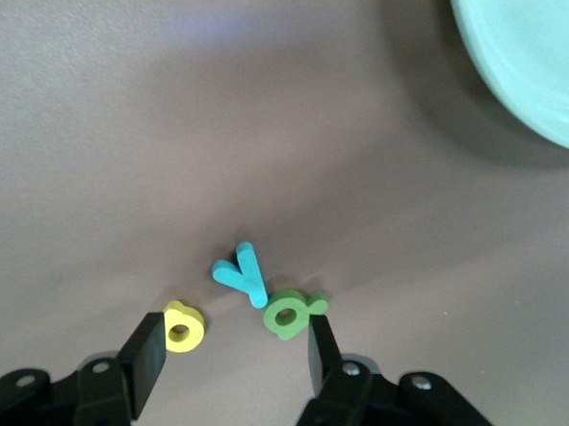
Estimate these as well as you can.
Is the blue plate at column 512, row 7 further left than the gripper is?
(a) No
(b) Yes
(a) No
